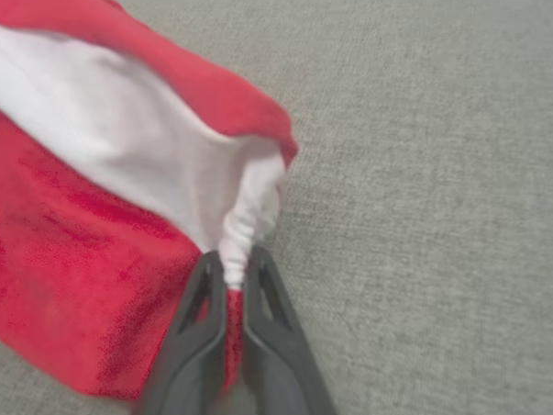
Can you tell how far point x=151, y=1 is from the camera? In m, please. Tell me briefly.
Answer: Close to 0.241 m.
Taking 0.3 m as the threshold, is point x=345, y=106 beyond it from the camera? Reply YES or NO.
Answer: NO.
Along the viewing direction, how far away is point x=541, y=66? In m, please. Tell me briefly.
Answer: 0.152 m, roughly.
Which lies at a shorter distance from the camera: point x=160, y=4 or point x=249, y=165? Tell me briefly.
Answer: It's point x=249, y=165.
